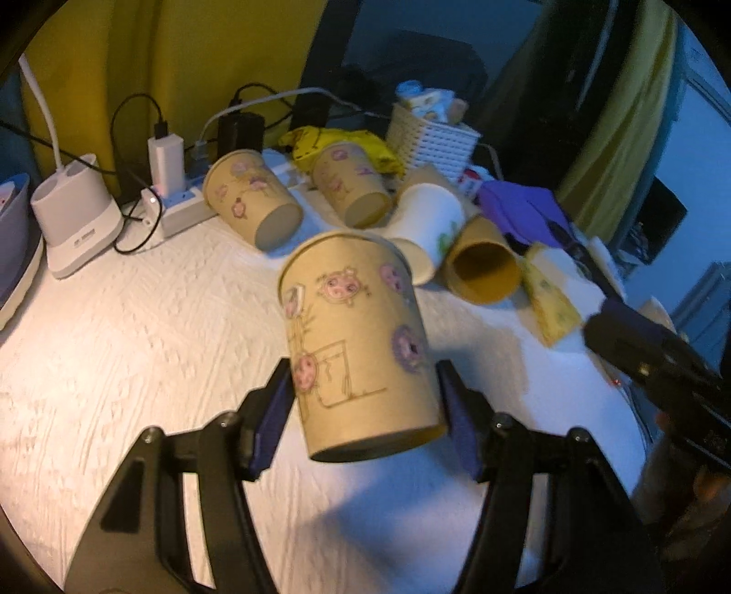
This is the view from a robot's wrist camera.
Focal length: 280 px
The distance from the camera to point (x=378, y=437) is 8.4 centimetres.
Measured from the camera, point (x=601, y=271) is 32.9 centimetres away.
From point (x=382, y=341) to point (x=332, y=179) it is 21.9 centimetres.
